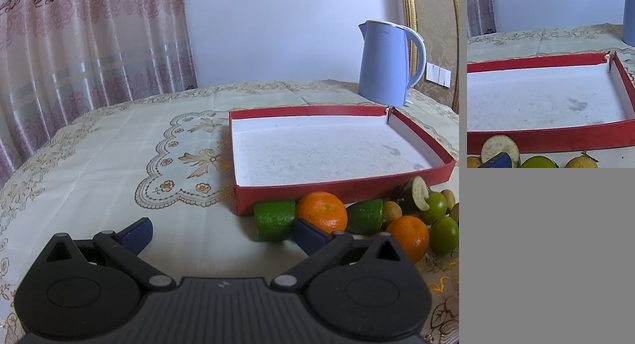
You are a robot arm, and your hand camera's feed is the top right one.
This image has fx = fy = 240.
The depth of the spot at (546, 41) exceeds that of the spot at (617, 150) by 14.5 in.
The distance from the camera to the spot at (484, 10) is 55.8 in.
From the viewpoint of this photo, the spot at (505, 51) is 22.5 in away.
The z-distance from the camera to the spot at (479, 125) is 11.7 in.
